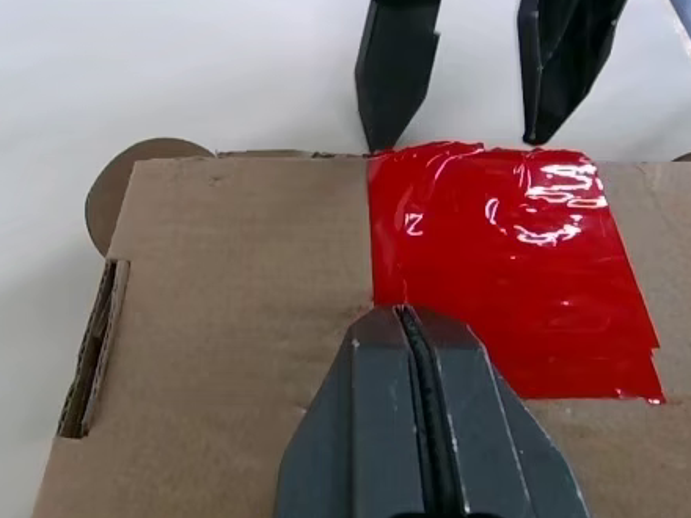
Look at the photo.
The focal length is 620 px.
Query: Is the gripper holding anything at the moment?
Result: No, it doesn't appear to be holding anything.
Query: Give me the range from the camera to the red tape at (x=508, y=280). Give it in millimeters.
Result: 110 millimeters.
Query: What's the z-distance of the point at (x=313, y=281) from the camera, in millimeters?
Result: 110 millimeters.
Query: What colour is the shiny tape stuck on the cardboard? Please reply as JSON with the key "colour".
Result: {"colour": "red"}
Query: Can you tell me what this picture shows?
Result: It shows a close-up of a cardboard box with a patch of shiny red tape on it, resting on a whitish surface, with dark gripper parts at the top and bottom of the view.
